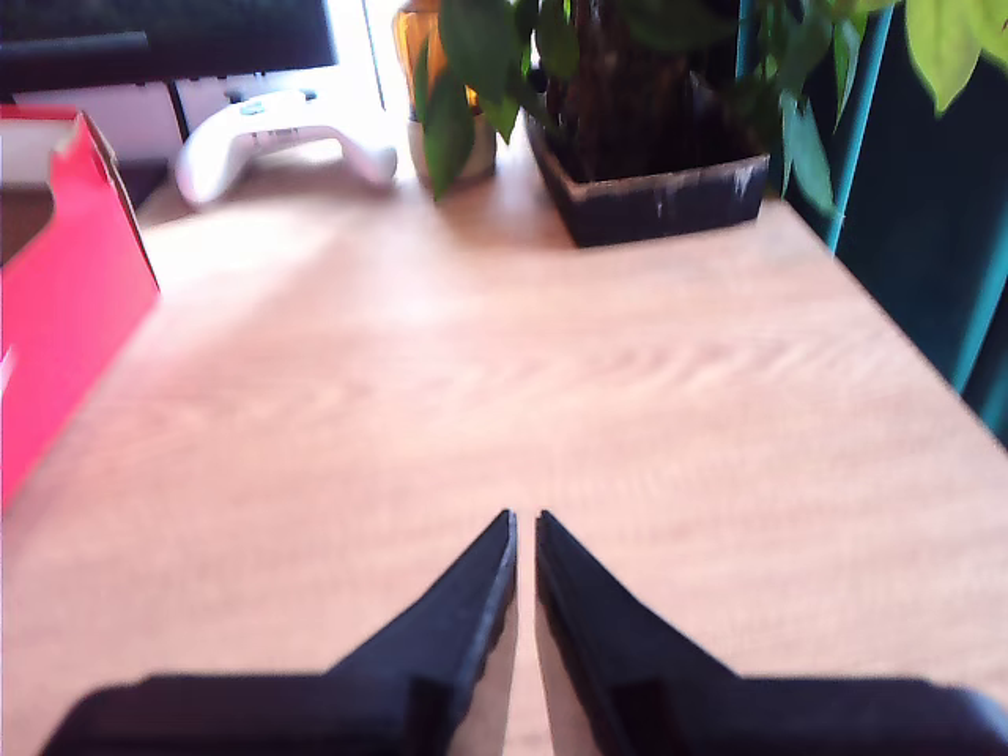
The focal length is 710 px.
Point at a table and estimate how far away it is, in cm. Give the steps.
Position in the image: (630, 396)
Edge pixels: (45, 464), (974, 416)
Size in the image = sqrt((974 - 45)**2 + (464 - 416)**2) = 930 px
Actual size ~ 41.2 cm
Distance = focal length * actual size / size in the image = 710 * 41.2 / 930 = 31.5 cm
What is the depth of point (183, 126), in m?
0.563
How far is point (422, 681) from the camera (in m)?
0.060
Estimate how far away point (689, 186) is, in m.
0.410
